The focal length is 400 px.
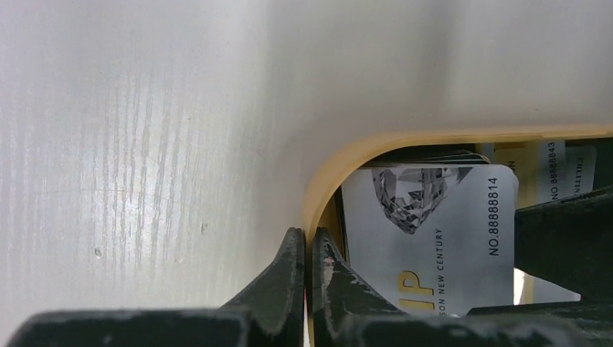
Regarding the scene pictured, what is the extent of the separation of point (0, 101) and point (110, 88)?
3.8cm

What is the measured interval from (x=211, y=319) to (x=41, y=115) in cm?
14.8

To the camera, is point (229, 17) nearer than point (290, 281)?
No

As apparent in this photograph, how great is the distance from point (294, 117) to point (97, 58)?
0.076 metres

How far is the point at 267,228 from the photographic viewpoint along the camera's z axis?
16.8 cm

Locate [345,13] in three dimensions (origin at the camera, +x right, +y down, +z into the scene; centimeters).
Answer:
(1.6, -6.3, 15.8)

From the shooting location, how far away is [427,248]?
0.441 ft

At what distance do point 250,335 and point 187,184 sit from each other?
132 millimetres

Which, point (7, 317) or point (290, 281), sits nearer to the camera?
point (290, 281)

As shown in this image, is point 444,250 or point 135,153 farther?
point 135,153

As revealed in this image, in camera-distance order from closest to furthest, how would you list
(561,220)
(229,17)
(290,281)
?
(290,281) → (561,220) → (229,17)

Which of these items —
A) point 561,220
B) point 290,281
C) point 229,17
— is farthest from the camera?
point 229,17

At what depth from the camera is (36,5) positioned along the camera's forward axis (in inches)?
5.55

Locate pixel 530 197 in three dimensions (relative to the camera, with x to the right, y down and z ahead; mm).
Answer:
(95, 10, 164)

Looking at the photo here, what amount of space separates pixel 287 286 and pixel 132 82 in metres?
0.105

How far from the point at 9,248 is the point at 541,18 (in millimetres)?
238

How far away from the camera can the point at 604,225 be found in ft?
0.395

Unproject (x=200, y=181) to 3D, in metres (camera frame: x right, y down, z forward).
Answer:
(-0.043, 0.003, 0.160)

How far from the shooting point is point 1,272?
15.4 cm

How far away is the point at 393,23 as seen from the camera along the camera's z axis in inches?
6.35

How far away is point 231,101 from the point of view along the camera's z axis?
157 millimetres

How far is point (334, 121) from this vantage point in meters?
0.164

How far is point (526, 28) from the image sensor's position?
171 mm
